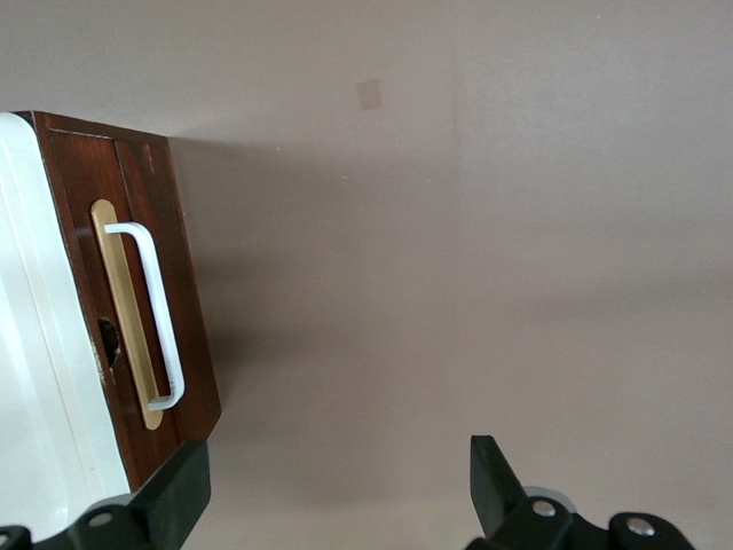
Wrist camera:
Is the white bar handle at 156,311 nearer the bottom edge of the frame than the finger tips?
No

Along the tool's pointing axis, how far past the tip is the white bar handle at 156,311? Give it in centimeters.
Approx. 22 cm

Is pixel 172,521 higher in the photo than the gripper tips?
No

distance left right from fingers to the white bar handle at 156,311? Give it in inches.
7 in left

